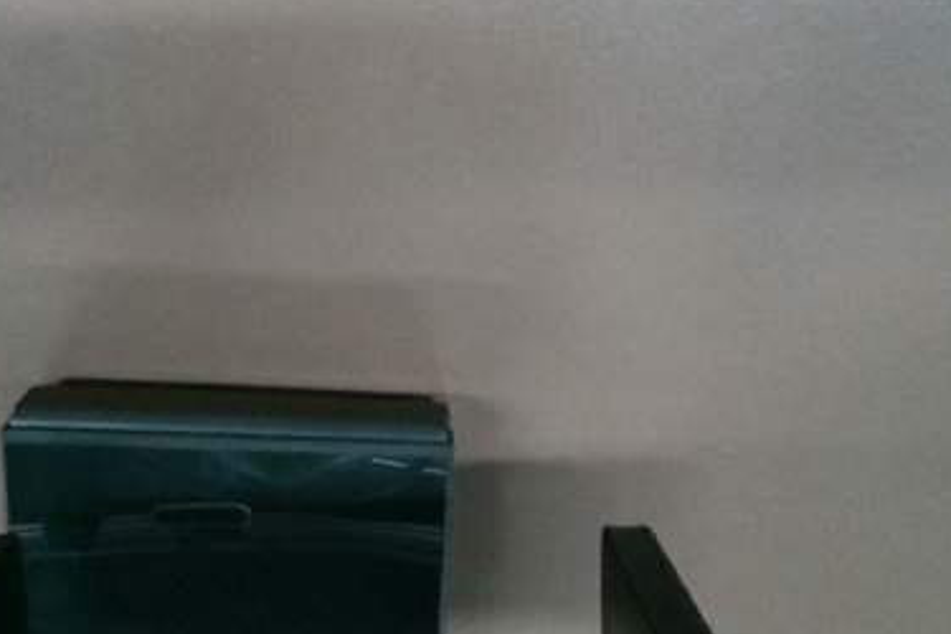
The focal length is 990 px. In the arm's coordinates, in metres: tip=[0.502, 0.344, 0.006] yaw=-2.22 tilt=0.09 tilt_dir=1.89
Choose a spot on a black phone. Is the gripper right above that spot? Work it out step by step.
Black phone: at (234, 594)
Going straight down, the gripper lands at: (314, 548)
Gap right in the image ≈ -0.009 m
Gap up in the image ≈ 0.004 m
Image right, in the arm's axes = (cos(yaw), sin(yaw)) = (cos(-2.22), sin(-2.22)) = (-0.605, -0.797)
Image up, in the arm's axes = (-sin(yaw), cos(yaw)) = (0.797, -0.605)
Move = gap right · image right + gap up · image up = -0.009 · (-0.605, -0.797) + 0.004 · (0.797, -0.605) = (0.009, 0.005) m
Target = tip + move = (0.502, 0.344) + (0.009, 0.005) = (0.511, 0.349) m
Distance to move = √(0.009² + 0.005²) = 0.010 m
Lined up (within 0.02 m)? 0.010 < 0.02, so yes
